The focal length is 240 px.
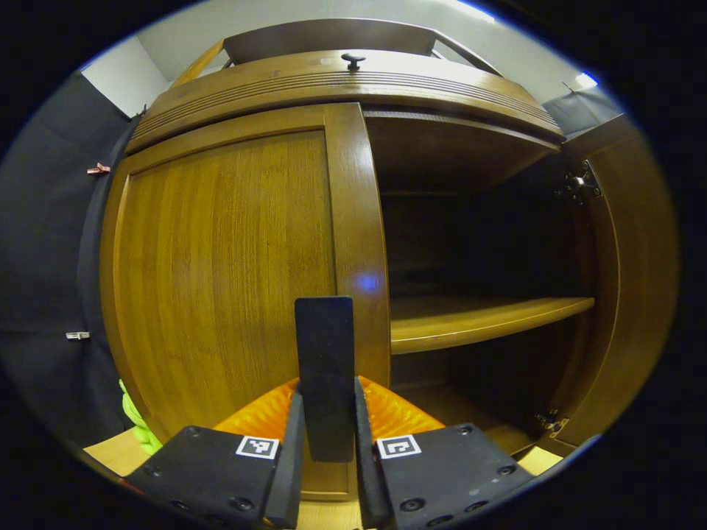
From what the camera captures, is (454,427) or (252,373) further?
(252,373)

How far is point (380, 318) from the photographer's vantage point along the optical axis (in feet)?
0.512

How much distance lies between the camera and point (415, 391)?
19.69 inches

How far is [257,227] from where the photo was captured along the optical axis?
0.156 m

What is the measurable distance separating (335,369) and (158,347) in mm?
164

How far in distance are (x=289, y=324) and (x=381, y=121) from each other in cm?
22.3

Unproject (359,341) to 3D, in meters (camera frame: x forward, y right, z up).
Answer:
(0.153, 0.005, -0.060)

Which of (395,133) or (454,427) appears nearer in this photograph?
(454,427)

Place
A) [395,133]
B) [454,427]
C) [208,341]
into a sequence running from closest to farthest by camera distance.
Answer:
[454,427] < [208,341] < [395,133]

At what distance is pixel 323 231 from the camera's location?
0.522 ft

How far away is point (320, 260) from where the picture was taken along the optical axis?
0.158 metres

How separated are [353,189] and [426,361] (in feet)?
1.719

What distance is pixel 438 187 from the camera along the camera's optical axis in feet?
1.469

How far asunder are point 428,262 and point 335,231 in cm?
43.0

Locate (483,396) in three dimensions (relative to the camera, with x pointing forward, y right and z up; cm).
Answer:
(37.5, 29.2, -31.4)

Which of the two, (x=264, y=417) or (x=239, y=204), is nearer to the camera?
(x=264, y=417)

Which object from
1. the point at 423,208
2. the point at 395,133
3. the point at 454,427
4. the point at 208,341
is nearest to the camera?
the point at 454,427

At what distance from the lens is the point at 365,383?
126mm

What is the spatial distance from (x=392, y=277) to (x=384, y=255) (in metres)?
0.380

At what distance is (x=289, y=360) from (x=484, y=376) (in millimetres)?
456

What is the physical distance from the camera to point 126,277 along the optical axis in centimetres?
14.2

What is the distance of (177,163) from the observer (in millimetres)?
152

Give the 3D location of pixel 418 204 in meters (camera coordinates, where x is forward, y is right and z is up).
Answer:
(0.539, 0.160, 0.166)
